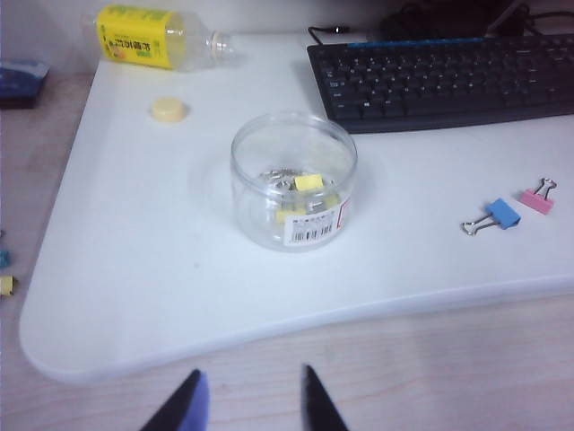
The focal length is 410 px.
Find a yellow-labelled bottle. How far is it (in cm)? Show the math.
Location: (168, 39)
Opposite edges: (92, 29), (231, 47)
Apparent span = sqrt((231 - 92)**2 + (47 - 29)**2) = 140 px
Physical span ~ 15.8 cm
Distance = focal length * physical span / apparent span = 410 * 15.8 / 140 = 46.3 cm
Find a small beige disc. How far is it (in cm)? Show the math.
Location: (168, 109)
Opposite edges: (152, 109), (184, 109)
Apparent span = 184 - 152 = 32 px
Physical span ~ 3.2 cm
Distance = focal length * physical span / apparent span = 410 * 3.2 / 32 = 41.0 cm
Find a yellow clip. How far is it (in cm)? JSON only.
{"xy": [301, 181], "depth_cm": 36.3}
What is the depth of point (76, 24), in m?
0.526
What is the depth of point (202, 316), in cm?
28.4
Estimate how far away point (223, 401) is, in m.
0.301
